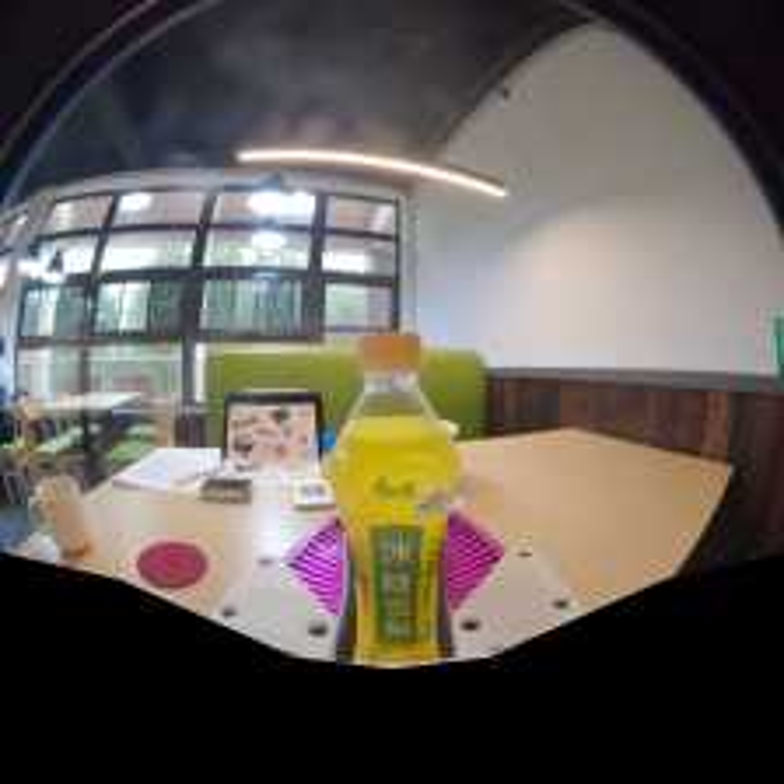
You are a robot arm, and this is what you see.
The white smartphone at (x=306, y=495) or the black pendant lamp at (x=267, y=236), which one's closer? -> The white smartphone sits closer.
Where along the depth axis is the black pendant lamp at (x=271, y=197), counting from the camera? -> Roughly 159.6 cm from the viewpoint.
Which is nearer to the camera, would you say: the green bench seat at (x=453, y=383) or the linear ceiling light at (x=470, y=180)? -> Going with the linear ceiling light.
